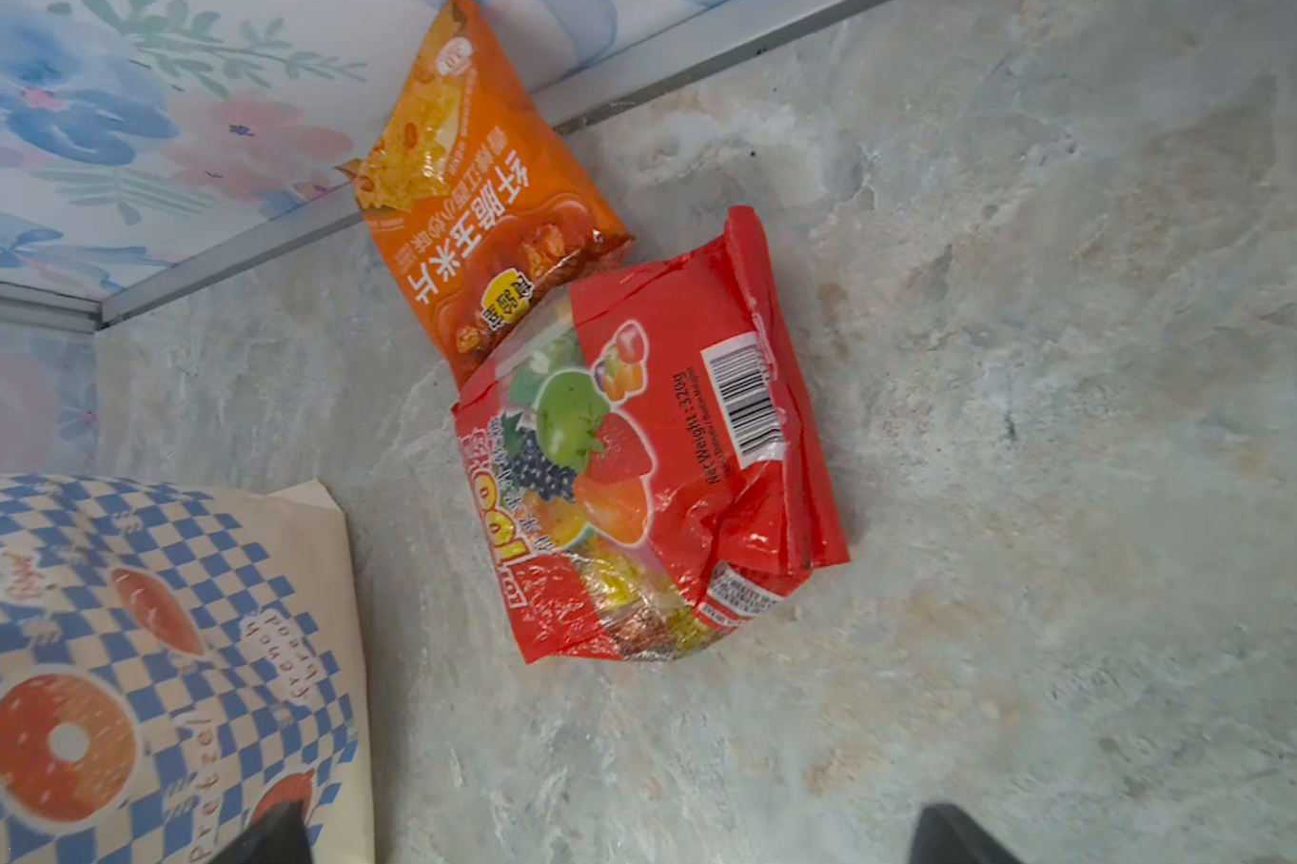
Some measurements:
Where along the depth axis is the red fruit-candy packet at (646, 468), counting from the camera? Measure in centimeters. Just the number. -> 24.5
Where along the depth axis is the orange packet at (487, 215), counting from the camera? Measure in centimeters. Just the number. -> 30.6
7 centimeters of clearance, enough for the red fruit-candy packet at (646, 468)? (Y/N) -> N.
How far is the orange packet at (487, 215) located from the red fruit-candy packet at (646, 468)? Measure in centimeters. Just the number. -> 14.9
